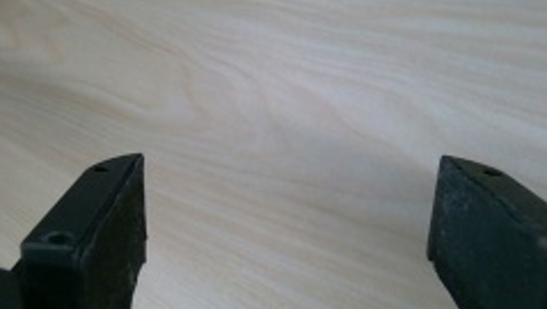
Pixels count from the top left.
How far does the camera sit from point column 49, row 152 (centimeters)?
Maybe 23.6 centimeters.

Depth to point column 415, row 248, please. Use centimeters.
The depth is 15.8 centimeters.

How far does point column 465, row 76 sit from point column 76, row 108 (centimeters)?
The distance is about 17.4 centimeters.

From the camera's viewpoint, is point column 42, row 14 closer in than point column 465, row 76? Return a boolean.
False

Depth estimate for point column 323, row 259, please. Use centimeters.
Roughly 16.8 centimeters from the viewpoint.

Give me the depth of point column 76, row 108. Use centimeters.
I'd estimate 23.7 centimeters.

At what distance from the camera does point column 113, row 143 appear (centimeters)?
22.1 centimeters.

